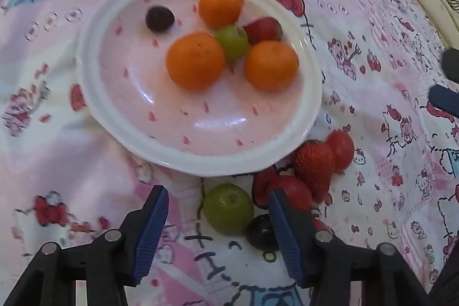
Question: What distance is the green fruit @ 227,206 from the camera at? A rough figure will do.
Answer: Roughly 5 inches.

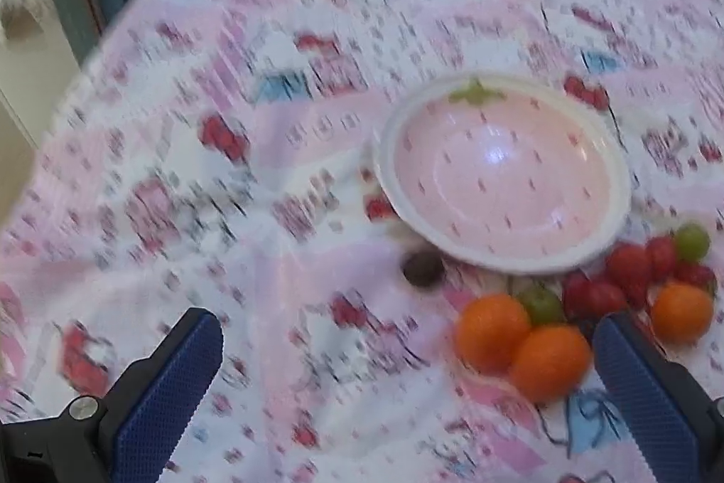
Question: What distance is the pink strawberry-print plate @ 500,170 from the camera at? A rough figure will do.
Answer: Roughly 14 inches.

